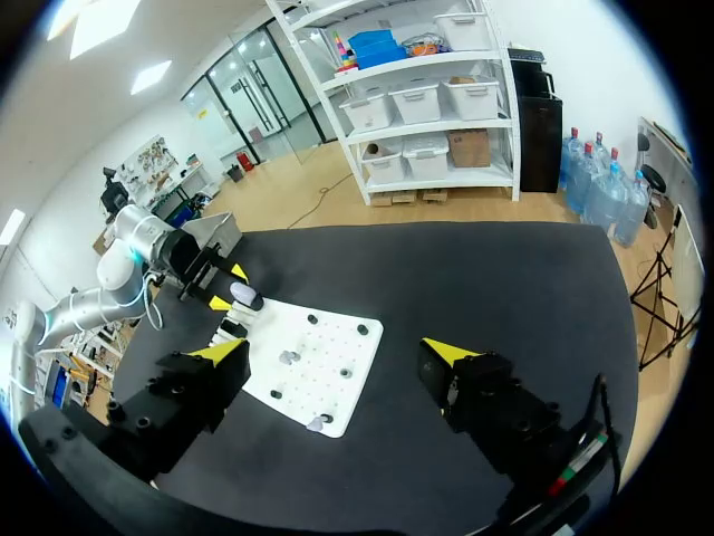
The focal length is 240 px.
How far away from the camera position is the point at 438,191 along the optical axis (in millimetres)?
1553

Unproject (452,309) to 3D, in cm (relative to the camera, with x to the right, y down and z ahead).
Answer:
(13.8, 6.2, 27.1)

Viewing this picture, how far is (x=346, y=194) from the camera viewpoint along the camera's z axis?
2.117 m

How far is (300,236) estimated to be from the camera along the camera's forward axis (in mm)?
511

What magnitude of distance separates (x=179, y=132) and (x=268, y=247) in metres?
4.815

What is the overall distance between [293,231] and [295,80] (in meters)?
3.456

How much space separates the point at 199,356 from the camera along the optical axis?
0.234 ft

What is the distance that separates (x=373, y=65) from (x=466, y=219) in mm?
1119

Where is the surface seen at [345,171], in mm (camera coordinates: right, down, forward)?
(27, -983, 2474)

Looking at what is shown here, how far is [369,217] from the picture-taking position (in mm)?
1753

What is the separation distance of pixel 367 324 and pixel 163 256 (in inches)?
13.98

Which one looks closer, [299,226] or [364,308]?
[364,308]

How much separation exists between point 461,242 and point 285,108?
3780 millimetres

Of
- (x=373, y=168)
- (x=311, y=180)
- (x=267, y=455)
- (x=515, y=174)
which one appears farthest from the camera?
(x=311, y=180)

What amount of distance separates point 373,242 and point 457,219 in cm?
123.2

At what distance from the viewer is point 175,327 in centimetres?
46.9

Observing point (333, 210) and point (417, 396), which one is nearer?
point (417, 396)

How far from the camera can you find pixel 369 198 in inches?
72.16

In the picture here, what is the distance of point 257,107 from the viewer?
128.56 inches

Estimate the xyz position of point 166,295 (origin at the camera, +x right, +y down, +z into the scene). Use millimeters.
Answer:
(-568, 112, 601)

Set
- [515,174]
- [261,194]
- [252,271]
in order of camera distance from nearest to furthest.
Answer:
[252,271] → [515,174] → [261,194]

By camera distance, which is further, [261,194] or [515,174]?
[261,194]

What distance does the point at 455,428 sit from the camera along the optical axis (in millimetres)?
62
